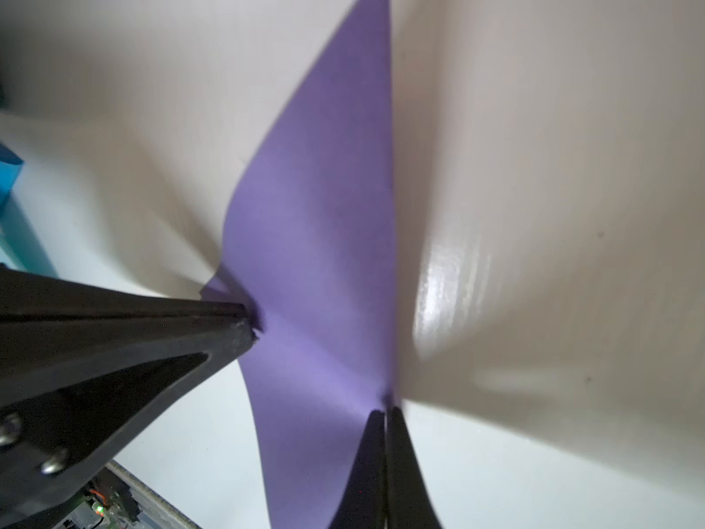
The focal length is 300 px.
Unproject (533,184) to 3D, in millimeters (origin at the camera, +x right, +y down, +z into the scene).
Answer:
(37, -15, 57)

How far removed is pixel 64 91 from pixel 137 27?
0.051 metres

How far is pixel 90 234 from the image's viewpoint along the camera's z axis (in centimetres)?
14.9

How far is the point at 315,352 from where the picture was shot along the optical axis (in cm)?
10.6

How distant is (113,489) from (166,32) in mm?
463

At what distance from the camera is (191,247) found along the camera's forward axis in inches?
4.67

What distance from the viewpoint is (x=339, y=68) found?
62mm

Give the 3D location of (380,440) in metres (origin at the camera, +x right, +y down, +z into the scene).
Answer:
(0.008, 0.044, 0.079)

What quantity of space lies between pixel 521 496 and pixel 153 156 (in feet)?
0.520

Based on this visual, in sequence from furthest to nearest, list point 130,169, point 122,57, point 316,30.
point 130,169
point 122,57
point 316,30

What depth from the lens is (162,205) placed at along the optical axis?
11.4 cm

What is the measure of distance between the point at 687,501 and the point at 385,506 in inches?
3.03

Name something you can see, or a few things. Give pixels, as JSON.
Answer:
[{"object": "paper", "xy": [319, 229]}]

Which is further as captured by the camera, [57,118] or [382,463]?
[57,118]

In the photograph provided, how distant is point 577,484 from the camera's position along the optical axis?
0.263 ft

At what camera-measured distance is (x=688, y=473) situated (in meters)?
0.065

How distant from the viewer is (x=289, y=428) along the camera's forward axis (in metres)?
0.138
